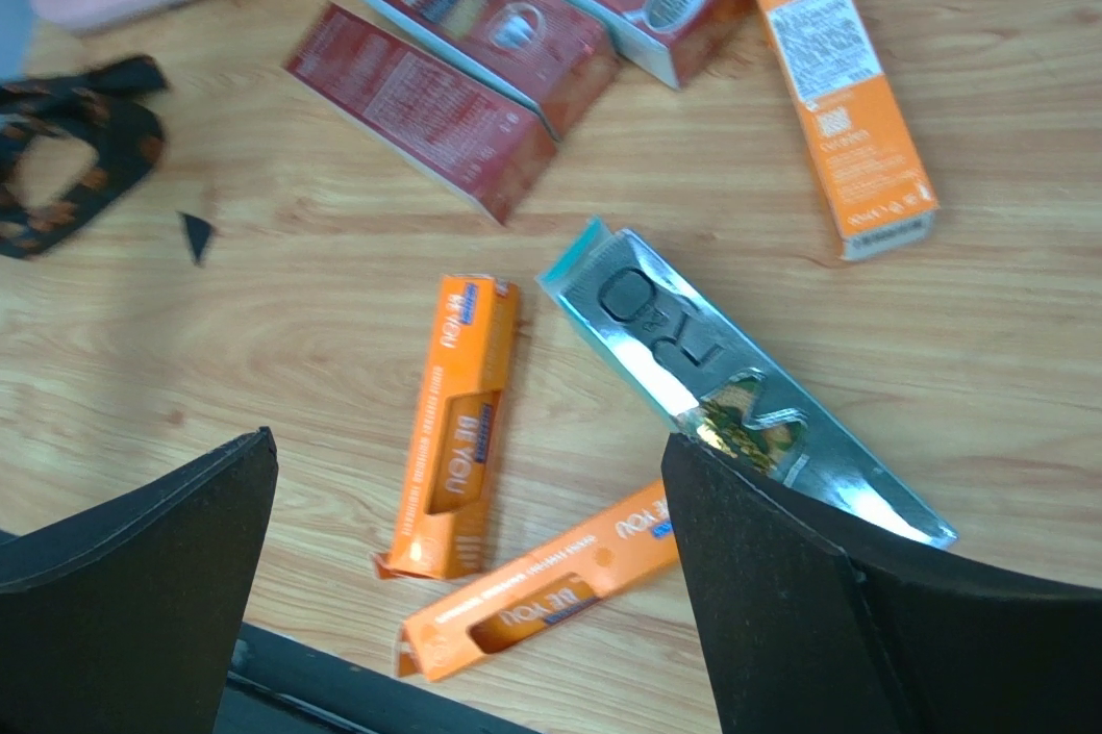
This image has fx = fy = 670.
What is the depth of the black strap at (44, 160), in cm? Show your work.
True size ≈ 13.7 cm
Opposite edges: (29, 79), (59, 240)
Size in pixels = √((59 - 29)² + (240 - 79)²) = 164 px
Distance = focal length × true size / size in pixels = 670 × 13.7 / 164 = 56.0 cm
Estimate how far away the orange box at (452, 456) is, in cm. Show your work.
True size ≈ 15.6 cm
Opposite edges: (424, 576), (496, 279)
Size in pixels = √((496 - 424)² + (576 - 279)²) = 306 px
Distance = focal length × true size / size in pixels = 670 × 15.6 / 306 = 34.2 cm
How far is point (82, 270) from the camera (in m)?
0.56
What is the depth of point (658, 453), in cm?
33.4
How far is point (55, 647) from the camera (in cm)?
7.4
